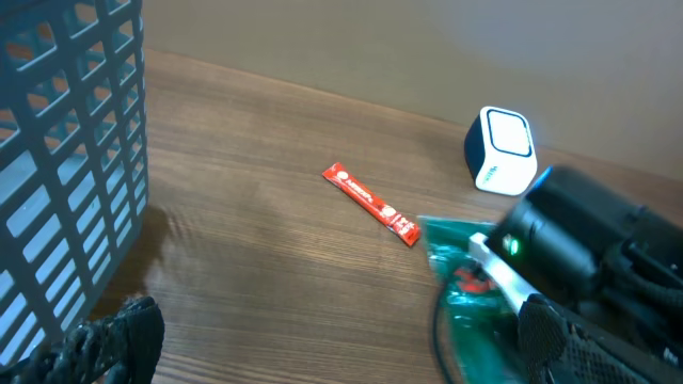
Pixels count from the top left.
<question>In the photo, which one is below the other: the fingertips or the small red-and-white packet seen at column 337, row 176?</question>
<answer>The fingertips.</answer>
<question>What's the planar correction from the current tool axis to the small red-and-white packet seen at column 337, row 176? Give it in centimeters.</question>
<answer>0.7 left and 11.8 down</answer>
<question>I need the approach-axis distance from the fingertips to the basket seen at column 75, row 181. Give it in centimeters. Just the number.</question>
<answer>10.9</answer>
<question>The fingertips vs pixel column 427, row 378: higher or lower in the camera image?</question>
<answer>Higher.</answer>
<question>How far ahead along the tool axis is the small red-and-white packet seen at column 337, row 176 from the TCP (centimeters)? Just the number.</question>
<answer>36.8</answer>
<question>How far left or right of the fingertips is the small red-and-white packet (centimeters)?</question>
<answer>0.7 left</answer>
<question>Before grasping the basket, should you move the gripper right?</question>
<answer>No.</answer>
